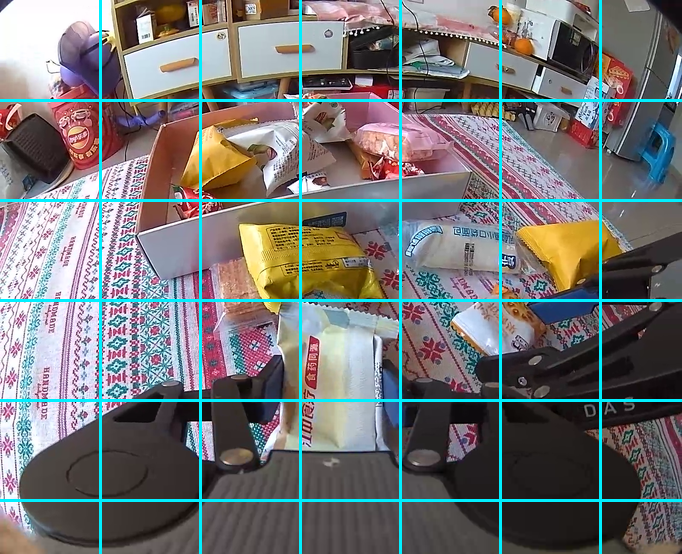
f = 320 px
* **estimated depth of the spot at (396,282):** 212 mm
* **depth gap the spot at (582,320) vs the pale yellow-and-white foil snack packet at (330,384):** 50 mm
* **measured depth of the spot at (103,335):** 180 mm
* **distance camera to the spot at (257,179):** 282 mm
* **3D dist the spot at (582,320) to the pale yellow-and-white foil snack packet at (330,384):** 209 mm
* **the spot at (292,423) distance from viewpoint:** 135 mm
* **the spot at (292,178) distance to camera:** 267 mm
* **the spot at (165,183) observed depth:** 262 mm
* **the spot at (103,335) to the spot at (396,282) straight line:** 210 mm
